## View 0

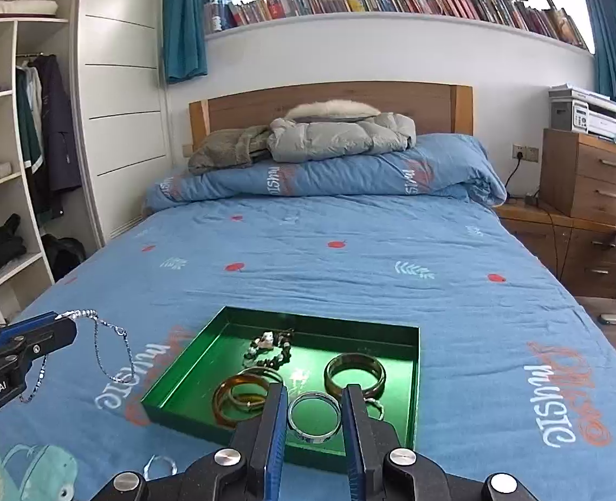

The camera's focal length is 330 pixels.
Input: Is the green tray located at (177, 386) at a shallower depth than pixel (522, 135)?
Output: Yes
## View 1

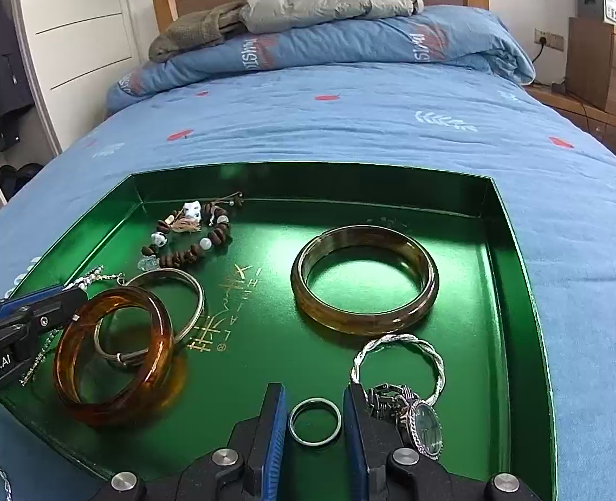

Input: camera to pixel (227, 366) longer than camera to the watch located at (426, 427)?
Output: Yes
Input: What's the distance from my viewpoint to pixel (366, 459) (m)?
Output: 0.065
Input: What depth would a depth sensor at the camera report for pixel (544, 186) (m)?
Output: 0.257
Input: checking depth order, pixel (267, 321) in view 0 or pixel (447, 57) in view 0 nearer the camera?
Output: pixel (267, 321) in view 0
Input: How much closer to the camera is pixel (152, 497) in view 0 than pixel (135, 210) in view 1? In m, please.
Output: 0.228
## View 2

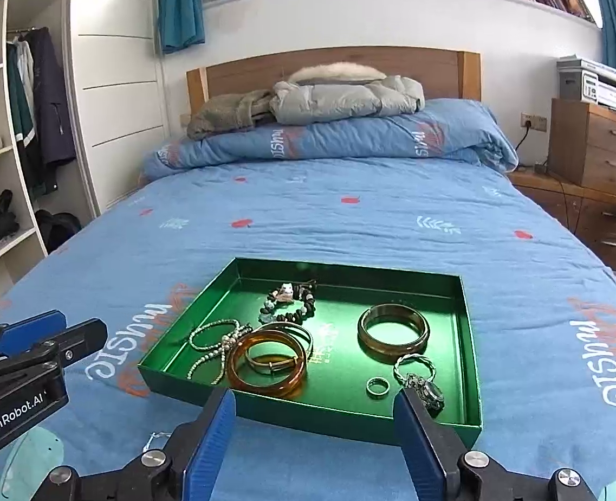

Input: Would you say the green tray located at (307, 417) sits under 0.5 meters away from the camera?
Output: Yes
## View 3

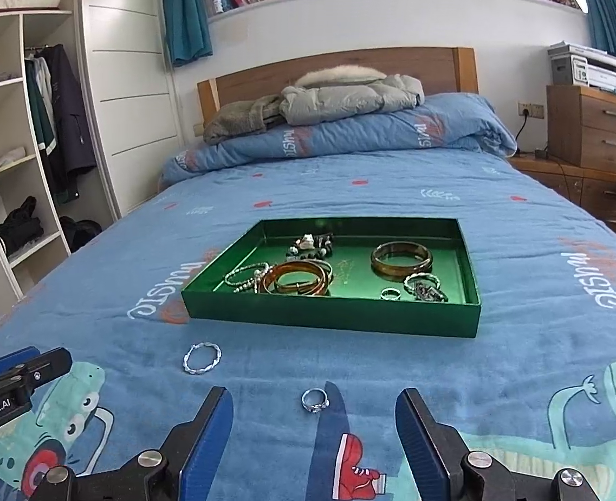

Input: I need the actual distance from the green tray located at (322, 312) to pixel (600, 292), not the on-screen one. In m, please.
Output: 0.327
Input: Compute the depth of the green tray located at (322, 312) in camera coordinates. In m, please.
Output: 0.298
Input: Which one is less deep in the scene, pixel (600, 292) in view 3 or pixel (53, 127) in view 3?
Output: pixel (600, 292) in view 3
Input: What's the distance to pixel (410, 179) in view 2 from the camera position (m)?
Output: 0.937
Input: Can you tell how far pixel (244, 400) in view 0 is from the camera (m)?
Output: 0.357
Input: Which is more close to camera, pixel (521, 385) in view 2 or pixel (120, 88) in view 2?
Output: pixel (521, 385) in view 2
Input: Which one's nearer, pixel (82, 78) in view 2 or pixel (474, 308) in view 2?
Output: pixel (474, 308) in view 2
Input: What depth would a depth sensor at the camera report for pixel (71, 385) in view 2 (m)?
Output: 0.292
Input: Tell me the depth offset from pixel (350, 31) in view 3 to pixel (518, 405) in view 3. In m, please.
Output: -1.382
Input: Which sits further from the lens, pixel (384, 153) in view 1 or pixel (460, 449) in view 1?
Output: pixel (384, 153) in view 1
